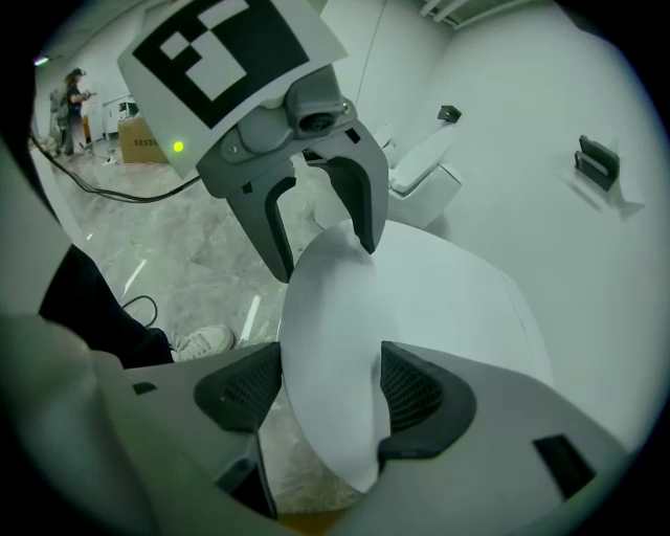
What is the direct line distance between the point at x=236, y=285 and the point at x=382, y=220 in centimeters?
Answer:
58.4 cm
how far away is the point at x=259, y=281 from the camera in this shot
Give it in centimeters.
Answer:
58.1 cm
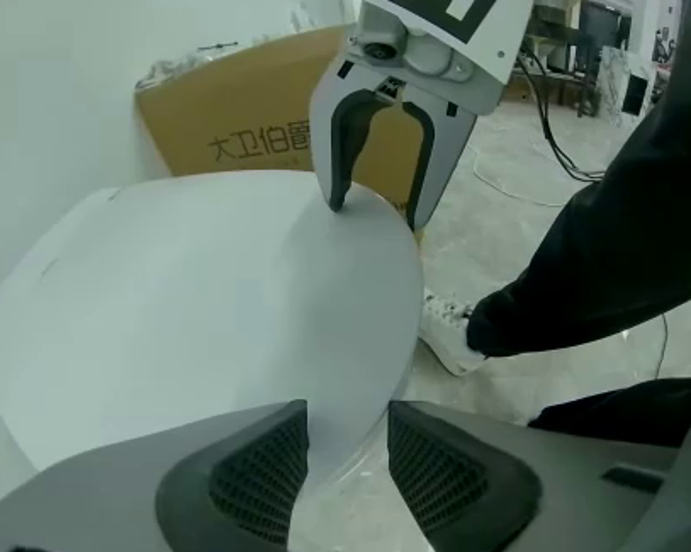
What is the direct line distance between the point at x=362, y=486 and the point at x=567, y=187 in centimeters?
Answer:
154.2 cm
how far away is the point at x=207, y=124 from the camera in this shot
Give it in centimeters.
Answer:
60.3 cm
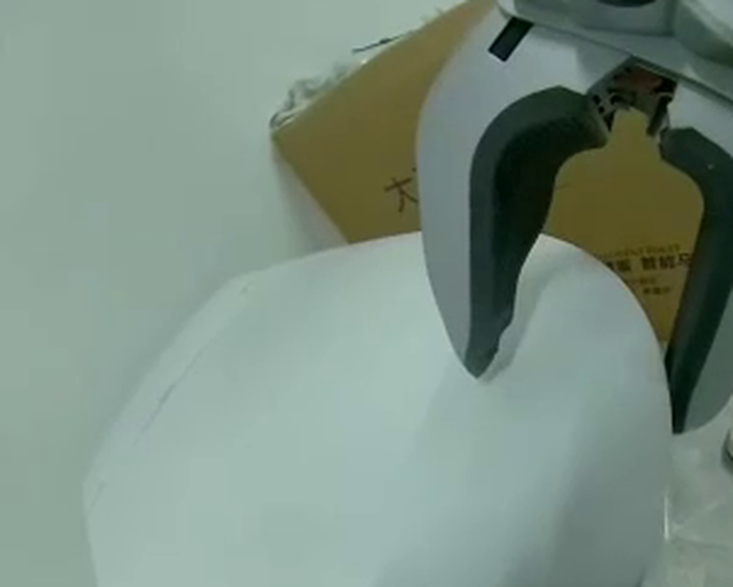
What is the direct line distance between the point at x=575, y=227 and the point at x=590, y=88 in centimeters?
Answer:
59.1 cm
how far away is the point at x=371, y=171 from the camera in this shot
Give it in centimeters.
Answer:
79.0 cm
